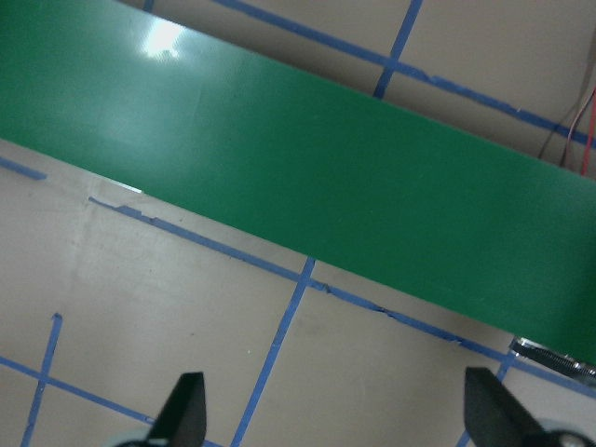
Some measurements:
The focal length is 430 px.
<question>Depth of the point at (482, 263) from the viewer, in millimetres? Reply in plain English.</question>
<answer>The distance between the lens and the point at (482, 263) is 378 millimetres.</answer>
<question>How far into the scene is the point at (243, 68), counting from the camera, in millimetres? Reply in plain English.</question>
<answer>Relative to the camera, the point at (243, 68) sits at a depth of 366 millimetres.</answer>
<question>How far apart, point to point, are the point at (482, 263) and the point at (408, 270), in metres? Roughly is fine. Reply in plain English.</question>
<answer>In the real scene, the point at (482, 263) and the point at (408, 270) are separated by 0.06 metres, point to point.</answer>
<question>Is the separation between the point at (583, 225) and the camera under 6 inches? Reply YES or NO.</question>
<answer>NO</answer>
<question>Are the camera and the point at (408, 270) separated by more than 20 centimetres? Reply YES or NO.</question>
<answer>YES</answer>
